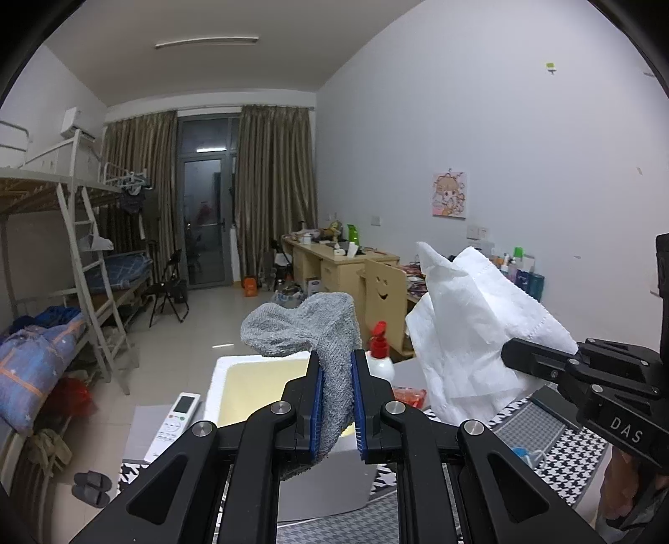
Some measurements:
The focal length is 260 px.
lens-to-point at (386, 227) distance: 2.22 m
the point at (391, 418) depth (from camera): 0.08 m
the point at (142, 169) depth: 2.53 m
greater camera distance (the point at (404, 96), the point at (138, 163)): The point at (138, 163)
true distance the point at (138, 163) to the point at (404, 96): 3.46 m
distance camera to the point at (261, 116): 3.03 m
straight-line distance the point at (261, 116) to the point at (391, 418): 4.10 m
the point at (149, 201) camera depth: 2.47 m
